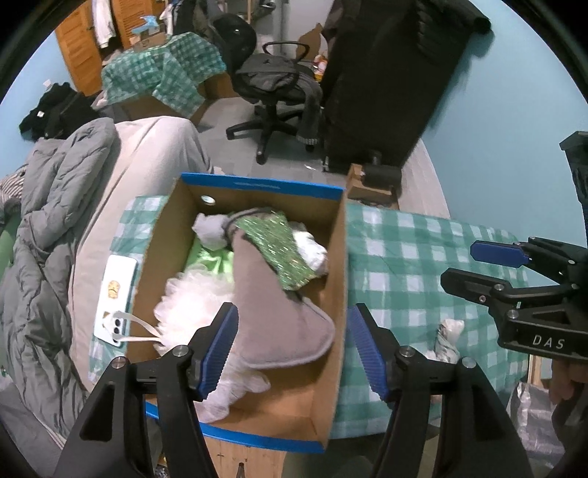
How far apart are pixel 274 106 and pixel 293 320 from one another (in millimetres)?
1383

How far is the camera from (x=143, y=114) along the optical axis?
3.969 feet

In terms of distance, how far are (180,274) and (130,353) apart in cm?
13.0

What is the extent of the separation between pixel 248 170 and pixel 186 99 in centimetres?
66.5

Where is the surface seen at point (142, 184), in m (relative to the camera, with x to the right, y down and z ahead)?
(-0.582, -0.244, 0.707)

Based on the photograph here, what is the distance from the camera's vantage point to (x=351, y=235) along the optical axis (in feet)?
1.21

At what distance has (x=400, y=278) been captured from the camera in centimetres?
34.5

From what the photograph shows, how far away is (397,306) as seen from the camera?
0.33m

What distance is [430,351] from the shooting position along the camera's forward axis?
29.1 centimetres

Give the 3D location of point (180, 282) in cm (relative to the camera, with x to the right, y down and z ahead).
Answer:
(-13.0, 4.0, 23.6)

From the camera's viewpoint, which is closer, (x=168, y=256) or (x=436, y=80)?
(x=168, y=256)

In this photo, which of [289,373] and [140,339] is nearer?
[140,339]

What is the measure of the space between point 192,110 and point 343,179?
1106mm

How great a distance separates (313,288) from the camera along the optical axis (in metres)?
0.33

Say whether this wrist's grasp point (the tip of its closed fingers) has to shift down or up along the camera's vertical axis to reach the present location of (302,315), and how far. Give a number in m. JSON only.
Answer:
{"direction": "down", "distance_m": 0.039}

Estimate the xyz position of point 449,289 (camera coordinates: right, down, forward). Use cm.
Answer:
(10.6, 2.9, 12.5)

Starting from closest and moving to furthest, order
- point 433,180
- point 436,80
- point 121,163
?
point 436,80 < point 121,163 < point 433,180

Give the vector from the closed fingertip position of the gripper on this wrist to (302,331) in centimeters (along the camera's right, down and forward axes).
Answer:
(1.0, 5.2, 9.4)

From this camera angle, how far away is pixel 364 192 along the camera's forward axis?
1194mm

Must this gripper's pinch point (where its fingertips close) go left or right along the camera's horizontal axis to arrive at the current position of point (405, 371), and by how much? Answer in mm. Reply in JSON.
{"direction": "right", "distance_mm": 41}

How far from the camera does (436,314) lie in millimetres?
322

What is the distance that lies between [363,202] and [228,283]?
1147 mm

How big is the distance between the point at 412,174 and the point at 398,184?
104 millimetres

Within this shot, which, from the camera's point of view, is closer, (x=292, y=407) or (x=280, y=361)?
(x=280, y=361)

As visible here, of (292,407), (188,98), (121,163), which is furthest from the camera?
(188,98)

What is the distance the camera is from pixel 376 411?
257mm

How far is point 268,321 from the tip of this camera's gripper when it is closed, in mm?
96
